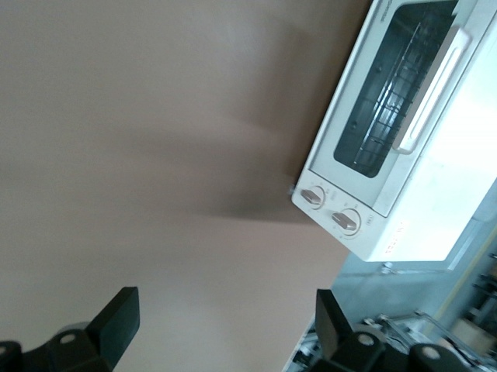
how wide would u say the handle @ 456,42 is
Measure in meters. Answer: Around 0.022 meters, I'd say.
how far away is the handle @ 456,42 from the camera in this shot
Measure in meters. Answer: About 0.304 meters from the camera.
